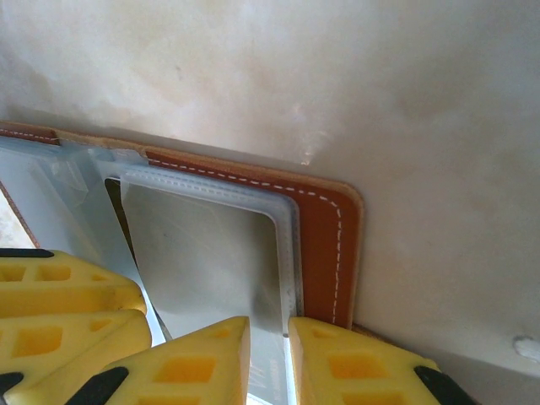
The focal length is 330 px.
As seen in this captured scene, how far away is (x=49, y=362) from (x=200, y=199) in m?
0.052

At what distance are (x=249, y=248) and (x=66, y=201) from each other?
0.081 meters

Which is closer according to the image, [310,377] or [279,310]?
[310,377]

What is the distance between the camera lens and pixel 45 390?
0.074 m

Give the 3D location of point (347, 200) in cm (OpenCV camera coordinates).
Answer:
(1.5, -0.1, 6.4)

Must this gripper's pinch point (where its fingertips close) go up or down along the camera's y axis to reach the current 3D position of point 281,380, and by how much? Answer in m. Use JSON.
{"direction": "down", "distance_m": 0.021}

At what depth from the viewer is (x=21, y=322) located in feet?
0.284

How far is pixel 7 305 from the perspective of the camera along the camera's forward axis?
98mm

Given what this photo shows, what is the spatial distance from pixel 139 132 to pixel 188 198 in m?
0.026

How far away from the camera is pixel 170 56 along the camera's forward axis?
72 mm

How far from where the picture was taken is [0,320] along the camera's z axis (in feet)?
0.281

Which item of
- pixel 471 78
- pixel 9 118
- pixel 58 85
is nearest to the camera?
pixel 471 78

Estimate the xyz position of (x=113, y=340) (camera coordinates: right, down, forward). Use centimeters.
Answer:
(-4.4, 3.7, 9.2)

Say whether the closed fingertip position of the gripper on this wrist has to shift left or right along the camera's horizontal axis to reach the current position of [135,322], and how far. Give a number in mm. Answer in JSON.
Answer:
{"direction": "left", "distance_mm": 41}

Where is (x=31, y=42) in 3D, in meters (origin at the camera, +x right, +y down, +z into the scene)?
(-0.070, -0.048, 0.096)

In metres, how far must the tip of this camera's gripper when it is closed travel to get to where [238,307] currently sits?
0.012

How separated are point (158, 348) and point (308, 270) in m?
0.037

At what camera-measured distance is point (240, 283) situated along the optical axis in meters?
0.090

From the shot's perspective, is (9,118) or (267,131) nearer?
(267,131)

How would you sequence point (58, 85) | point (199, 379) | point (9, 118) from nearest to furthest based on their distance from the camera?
point (199, 379) → point (58, 85) → point (9, 118)

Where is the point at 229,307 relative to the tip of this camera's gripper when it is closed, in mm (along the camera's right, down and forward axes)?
(-13, -5, 6)

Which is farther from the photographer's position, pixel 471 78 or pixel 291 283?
pixel 291 283

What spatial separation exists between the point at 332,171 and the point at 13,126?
0.125 meters

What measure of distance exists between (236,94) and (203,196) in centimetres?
2.5

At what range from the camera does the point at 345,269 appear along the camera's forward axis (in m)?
0.072

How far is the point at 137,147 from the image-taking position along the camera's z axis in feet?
0.300

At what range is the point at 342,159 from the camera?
6.4 centimetres
